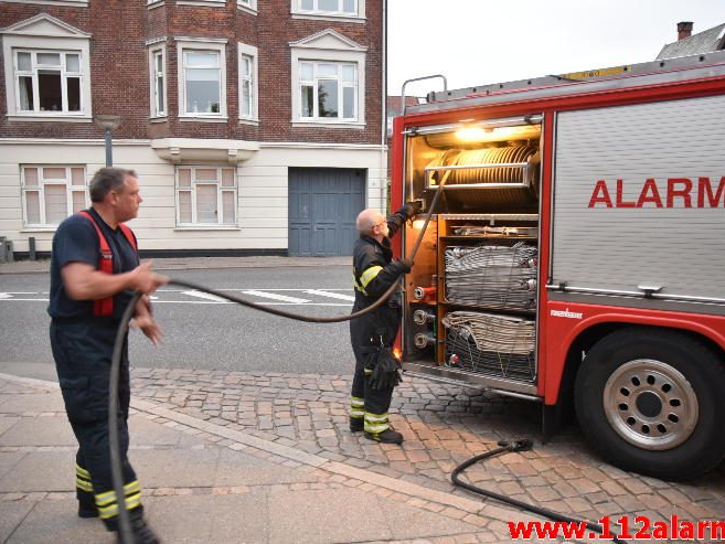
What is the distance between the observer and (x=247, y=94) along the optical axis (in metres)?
22.6

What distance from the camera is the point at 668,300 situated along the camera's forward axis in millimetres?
4329

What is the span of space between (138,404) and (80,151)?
1818 centimetres

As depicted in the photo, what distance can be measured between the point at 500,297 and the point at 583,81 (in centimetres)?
176

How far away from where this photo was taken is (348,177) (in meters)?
23.9

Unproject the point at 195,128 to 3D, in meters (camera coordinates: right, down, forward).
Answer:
(-5.21, -4.49, 21.55)

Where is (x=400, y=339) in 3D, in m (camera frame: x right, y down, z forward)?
(0.33, 0.59, 5.96)

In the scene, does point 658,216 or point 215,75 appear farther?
point 215,75

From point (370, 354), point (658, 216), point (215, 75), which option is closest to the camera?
point (658, 216)

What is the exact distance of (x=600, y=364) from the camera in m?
4.73

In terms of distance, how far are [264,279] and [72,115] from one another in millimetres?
10119

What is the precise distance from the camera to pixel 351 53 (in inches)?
917

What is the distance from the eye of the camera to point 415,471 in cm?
474

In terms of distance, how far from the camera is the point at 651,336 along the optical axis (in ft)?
14.7

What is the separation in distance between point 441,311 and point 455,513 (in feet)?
7.16

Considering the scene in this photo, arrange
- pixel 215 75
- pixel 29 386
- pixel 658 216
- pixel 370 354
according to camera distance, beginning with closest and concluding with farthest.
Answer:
pixel 658 216 < pixel 370 354 < pixel 29 386 < pixel 215 75

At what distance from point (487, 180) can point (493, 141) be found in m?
0.43

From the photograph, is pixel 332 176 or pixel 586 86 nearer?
pixel 586 86

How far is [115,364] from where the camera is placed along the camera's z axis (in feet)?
11.3

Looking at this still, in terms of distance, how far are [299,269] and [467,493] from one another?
51.4ft

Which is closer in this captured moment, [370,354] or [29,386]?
[370,354]

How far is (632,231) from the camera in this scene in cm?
447

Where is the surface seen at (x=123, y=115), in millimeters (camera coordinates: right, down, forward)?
(-7690, -5036, 22193)
